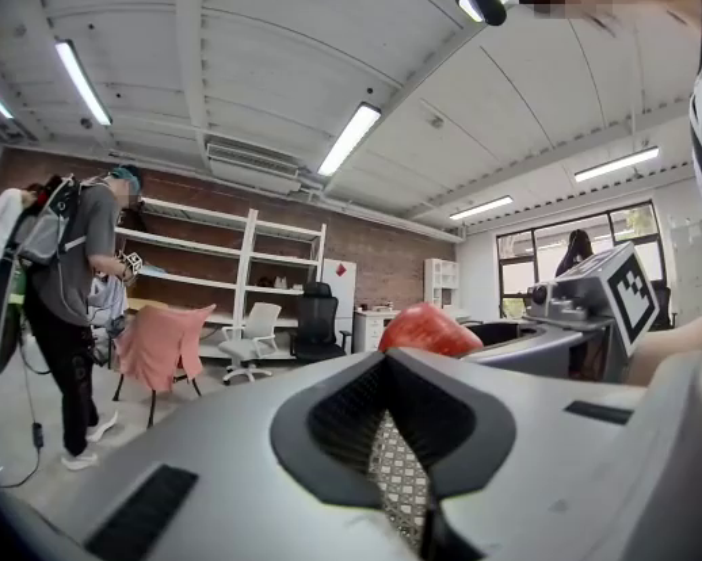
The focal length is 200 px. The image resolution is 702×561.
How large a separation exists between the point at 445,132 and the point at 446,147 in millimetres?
255

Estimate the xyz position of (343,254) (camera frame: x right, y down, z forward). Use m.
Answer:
(-0.132, -0.456, 3.499)

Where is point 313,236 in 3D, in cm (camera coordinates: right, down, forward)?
(-53.7, -62.0, 283.3)

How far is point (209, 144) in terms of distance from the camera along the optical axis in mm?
1879

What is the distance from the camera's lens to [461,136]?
1685 millimetres

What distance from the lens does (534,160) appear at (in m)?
1.646

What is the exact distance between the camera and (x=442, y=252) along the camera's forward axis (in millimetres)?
4652

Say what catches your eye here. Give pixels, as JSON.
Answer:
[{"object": "apple", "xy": [428, 329]}, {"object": "backpack", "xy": [41, 237]}]

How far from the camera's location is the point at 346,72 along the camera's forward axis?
115.3cm

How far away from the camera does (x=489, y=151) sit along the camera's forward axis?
1.791 meters

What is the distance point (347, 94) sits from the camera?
4.532ft

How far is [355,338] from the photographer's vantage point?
3155 mm

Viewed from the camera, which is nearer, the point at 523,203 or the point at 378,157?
the point at 378,157

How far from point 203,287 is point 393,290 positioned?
10.464 ft

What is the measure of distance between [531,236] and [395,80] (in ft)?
13.466

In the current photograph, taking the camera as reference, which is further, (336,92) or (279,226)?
(279,226)

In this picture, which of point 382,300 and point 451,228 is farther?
point 451,228

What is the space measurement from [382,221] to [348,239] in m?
0.746
